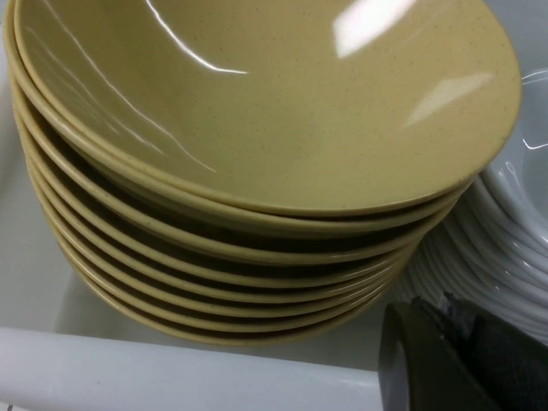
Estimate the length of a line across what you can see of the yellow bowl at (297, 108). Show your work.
True span ≈ 18.4 cm
Edge pixels: (51, 105), (518, 105)
Apparent span = 518 - 51 = 467 px
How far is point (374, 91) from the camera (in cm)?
29.1
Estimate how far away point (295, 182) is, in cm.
27.5
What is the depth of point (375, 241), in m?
0.20
